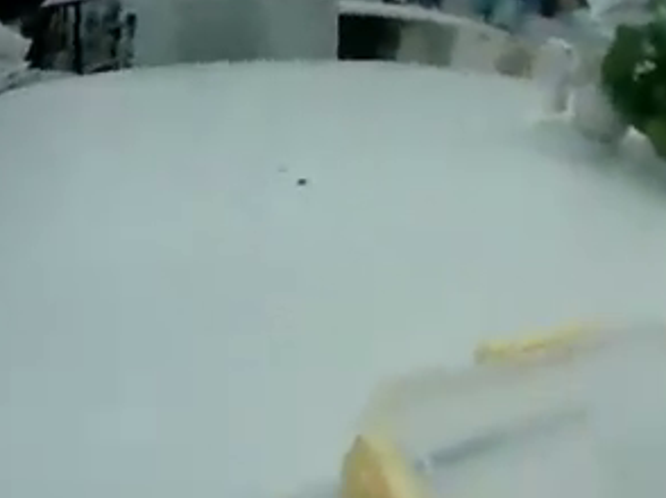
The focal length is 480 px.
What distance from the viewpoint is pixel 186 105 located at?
0.642m

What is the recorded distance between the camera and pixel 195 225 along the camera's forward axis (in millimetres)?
368

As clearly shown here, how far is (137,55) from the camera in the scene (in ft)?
2.821

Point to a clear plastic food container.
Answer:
(574,467)

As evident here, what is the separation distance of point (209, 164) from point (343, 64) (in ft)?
1.974

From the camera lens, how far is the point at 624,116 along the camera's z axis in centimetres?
63.2

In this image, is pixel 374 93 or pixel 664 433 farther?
pixel 374 93

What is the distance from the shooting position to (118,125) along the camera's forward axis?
567 millimetres

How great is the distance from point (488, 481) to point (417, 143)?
0.440 m

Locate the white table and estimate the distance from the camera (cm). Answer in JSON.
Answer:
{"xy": [132, 299], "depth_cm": 28.9}

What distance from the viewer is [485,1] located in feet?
12.835

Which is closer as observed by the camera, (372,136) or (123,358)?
(123,358)

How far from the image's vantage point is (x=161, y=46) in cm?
87.2

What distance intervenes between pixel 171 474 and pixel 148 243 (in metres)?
0.195

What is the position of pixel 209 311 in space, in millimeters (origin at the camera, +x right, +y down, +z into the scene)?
(-76, 36, 285)

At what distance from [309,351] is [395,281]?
9.0cm

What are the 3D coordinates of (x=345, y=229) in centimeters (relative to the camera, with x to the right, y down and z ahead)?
(0.9, -1.5, 37.6)

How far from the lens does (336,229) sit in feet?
1.228

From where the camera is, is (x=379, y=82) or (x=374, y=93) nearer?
(x=374, y=93)
